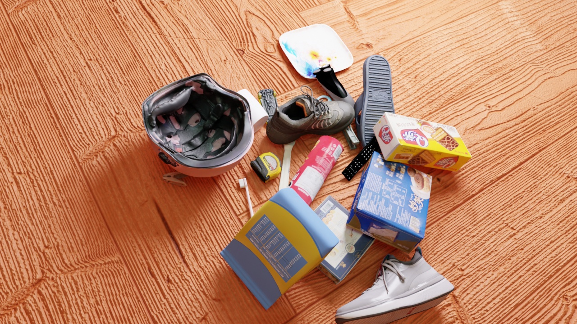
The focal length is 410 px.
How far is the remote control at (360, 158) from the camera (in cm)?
103.3
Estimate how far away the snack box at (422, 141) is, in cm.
103.1
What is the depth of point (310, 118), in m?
0.97
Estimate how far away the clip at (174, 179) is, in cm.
95.6
